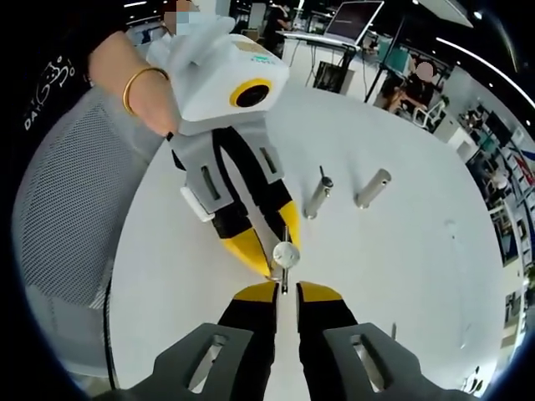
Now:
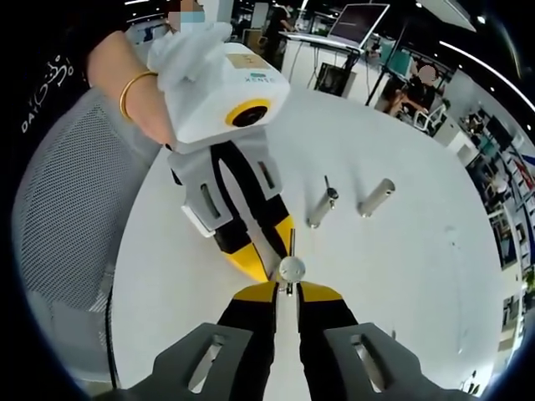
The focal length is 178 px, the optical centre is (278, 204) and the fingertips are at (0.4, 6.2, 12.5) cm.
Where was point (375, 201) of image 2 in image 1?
[372, 192]
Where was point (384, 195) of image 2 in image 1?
[380, 185]
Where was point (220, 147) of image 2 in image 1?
[221, 132]
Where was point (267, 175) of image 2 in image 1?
[269, 160]
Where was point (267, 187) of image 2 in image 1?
[269, 172]
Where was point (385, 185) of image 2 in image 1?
[381, 176]
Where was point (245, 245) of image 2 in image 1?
[245, 229]
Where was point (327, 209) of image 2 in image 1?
[322, 198]
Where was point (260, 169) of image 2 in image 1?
[261, 154]
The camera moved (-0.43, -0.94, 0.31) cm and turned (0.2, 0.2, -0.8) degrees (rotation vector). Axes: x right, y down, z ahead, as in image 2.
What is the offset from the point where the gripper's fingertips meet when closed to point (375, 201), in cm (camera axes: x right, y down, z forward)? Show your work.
Match in image 1: (372, 192)
Lens distortion: too large to triangulate
Depth by eye ≈ 20.4 cm
Right of the camera ≈ 12.4 cm
Down from the camera ≈ -0.3 cm
Offset = (right, down, depth) - fingertips = (12.4, -0.3, 20.4) - (0.4, 6.2, 12.5) = (12.0, -6.5, 7.9) cm
Between the fingers? no
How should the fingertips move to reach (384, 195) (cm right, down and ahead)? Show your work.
Match in image 1: (380, 185)
Lens distortion: too large to triangulate
Depth by eye ≈ 18.9 cm
Right of the camera ≈ 12.9 cm
Down from the camera ≈ -1.1 cm
Offset = (right, down, depth) - fingertips = (12.9, -1.1, 18.9) - (0.4, 6.2, 12.5) = (12.5, -7.3, 6.4) cm
Between the fingers? no
